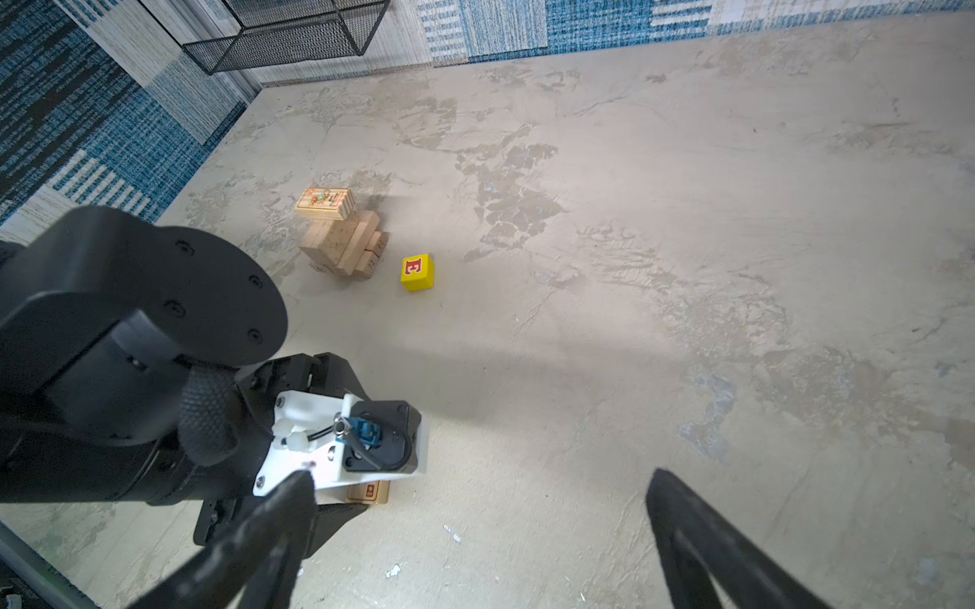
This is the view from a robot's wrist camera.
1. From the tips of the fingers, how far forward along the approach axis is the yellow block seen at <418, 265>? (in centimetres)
26.8 centimetres.
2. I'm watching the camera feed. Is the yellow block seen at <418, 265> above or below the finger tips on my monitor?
Above.
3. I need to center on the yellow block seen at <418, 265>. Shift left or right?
Left.
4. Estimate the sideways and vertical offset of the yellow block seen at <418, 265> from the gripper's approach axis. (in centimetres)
6.1 centimetres left; 4.2 centimetres down.
